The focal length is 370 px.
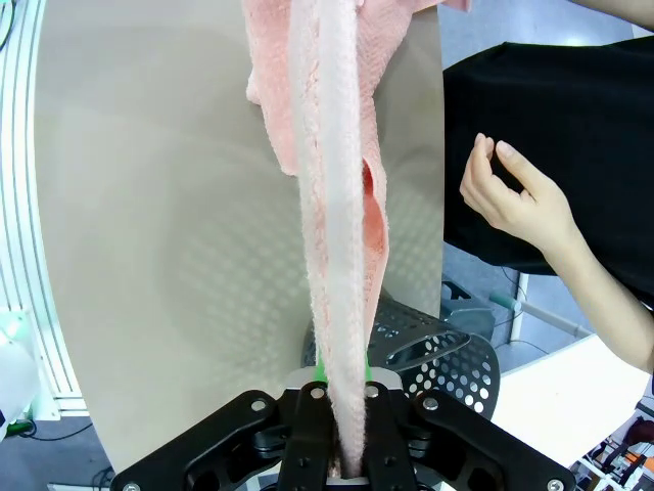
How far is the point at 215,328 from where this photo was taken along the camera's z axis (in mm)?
494

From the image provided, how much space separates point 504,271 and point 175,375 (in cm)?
181.6

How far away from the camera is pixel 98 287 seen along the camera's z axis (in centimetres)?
43.2

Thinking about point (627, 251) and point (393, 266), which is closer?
point (627, 251)

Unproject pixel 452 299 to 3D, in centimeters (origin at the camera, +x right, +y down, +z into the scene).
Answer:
(45.9, 17.5, 131.4)

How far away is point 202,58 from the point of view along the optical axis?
1.354 ft

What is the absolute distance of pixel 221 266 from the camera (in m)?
0.479

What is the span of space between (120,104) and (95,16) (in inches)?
5.57

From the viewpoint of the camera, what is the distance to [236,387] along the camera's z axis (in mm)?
522

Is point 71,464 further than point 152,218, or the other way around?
point 71,464

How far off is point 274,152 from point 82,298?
33.2 centimetres

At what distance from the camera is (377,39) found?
473 millimetres

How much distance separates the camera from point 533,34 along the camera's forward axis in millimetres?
1574

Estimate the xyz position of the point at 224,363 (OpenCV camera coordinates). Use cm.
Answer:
(-15.2, 16.3, 50.9)

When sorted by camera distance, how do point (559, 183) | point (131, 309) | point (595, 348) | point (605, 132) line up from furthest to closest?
point (595, 348) > point (131, 309) > point (559, 183) > point (605, 132)

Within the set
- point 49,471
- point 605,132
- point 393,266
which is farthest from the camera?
point 49,471

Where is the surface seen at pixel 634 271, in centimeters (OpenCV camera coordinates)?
(36.3, 2.3, 33.1)

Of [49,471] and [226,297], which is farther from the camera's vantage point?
[49,471]

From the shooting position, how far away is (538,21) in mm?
1569

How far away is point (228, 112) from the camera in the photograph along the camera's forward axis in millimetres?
440

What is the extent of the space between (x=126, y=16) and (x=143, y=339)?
44.4 centimetres

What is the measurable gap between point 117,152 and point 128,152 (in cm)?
1.6

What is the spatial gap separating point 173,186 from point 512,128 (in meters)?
0.462
